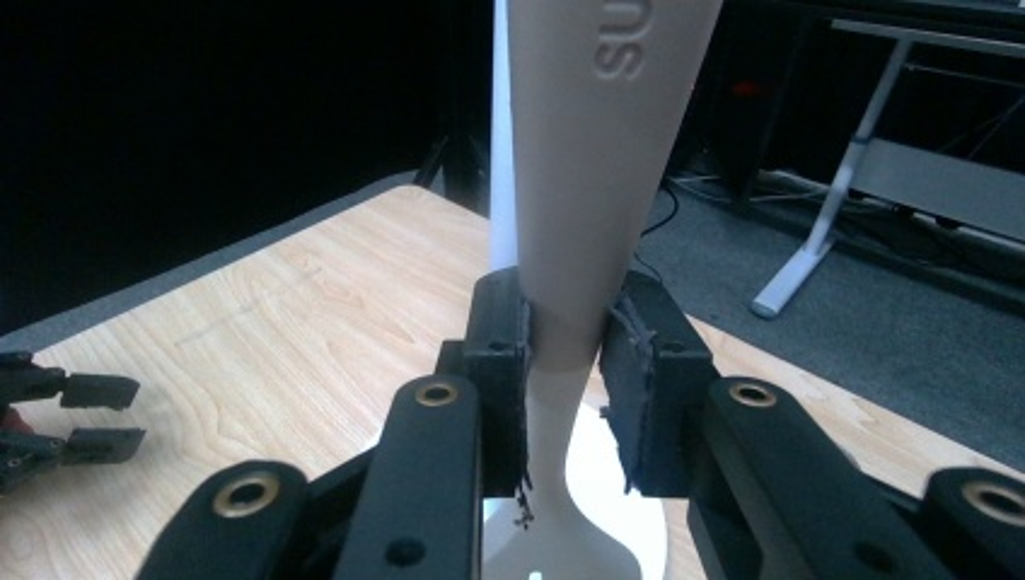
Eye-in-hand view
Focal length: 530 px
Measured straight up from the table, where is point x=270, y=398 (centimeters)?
It's 0.0 cm up.
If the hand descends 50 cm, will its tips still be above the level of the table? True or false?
false
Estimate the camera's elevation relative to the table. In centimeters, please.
It's 32.9 cm up.
